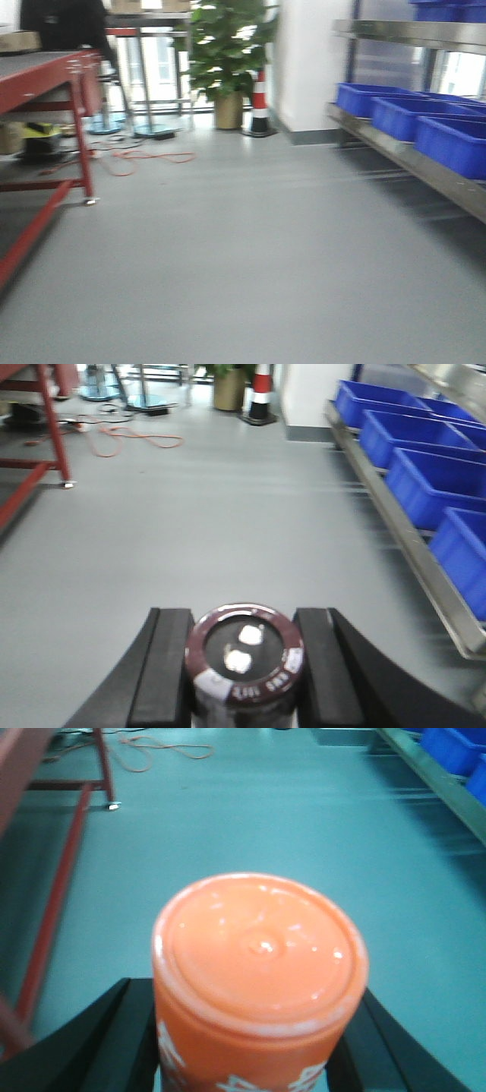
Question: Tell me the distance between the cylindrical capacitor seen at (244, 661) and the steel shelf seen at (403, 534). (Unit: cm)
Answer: About 142 cm apart.

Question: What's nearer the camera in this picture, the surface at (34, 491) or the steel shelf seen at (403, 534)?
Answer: It looks like the steel shelf seen at (403, 534) is nearer.

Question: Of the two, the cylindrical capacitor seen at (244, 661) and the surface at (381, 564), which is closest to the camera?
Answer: The nearer one is the cylindrical capacitor seen at (244, 661).

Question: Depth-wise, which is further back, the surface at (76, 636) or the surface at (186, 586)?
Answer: The surface at (186, 586) is deeper.

